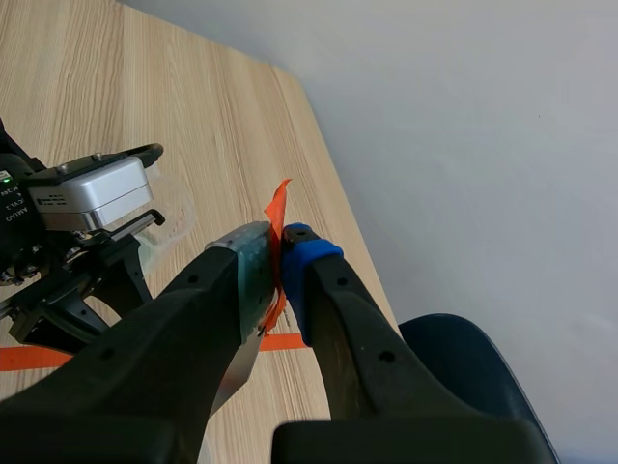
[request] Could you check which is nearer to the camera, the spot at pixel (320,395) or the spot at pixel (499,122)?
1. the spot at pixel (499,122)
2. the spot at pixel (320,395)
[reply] 2.
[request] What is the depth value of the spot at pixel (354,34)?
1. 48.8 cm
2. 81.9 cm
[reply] 2.
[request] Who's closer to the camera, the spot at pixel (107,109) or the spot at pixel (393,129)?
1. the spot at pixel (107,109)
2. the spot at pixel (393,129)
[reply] 1.
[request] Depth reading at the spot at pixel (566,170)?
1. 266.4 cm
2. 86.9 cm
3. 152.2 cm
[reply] 2.
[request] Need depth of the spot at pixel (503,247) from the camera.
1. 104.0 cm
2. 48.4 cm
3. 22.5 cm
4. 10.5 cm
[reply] 1.
